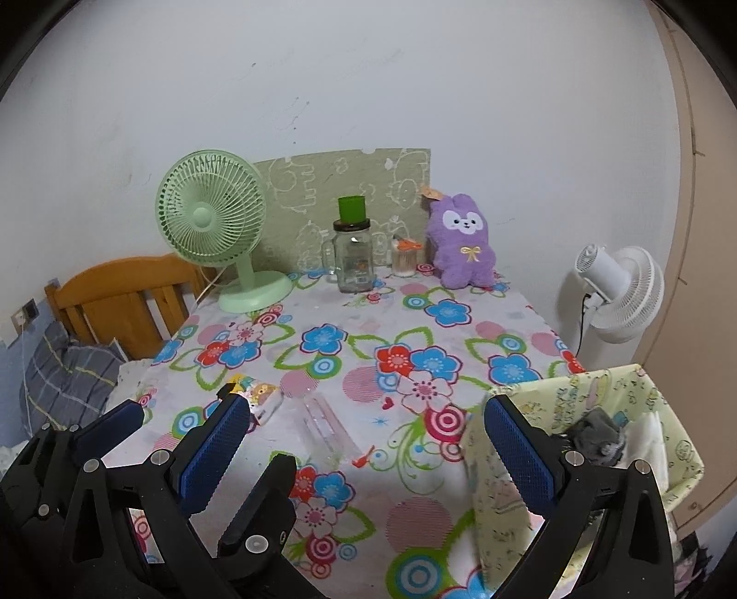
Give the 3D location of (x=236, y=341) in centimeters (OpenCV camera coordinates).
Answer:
(-22.2, 4.3, 45.0)

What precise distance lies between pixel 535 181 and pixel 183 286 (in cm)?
99.6

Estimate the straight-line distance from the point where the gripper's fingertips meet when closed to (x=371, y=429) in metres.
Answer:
0.185

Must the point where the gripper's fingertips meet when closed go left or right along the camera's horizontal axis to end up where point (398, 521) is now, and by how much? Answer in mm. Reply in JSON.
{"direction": "right", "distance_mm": 27}

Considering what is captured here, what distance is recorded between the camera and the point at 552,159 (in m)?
0.537

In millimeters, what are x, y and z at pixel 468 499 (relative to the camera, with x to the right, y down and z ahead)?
(93, 168, 208)

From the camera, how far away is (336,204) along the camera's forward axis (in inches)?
24.15

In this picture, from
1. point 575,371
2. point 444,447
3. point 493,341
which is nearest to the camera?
point 444,447

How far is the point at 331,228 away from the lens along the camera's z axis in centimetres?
64.2

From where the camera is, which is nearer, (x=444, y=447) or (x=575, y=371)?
(x=444, y=447)

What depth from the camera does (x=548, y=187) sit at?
22.83 inches

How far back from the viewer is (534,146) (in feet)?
1.726

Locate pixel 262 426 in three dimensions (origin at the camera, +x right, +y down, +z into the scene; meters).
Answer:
(-0.121, 0.129, 0.298)

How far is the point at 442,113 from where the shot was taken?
502 mm

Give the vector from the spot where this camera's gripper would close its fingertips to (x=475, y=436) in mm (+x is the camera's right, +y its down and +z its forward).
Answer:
(88, 61, 75)

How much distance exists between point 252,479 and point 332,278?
18.58 inches

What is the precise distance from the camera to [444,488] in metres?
0.223

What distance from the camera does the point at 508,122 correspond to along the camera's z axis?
0.501m

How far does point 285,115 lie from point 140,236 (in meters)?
0.524

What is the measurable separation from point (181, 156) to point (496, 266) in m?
0.870

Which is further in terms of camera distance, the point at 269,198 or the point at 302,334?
the point at 269,198

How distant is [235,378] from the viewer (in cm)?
33.3

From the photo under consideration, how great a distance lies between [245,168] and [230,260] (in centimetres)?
17.2

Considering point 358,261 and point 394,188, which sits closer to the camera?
point 358,261

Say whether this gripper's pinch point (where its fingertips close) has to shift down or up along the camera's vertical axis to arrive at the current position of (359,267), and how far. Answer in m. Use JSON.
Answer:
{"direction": "up", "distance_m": 0.129}

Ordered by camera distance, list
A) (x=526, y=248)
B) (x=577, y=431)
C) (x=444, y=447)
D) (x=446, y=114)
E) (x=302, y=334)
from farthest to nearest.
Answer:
1. (x=526, y=248)
2. (x=446, y=114)
3. (x=302, y=334)
4. (x=444, y=447)
5. (x=577, y=431)

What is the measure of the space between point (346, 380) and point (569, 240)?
748mm
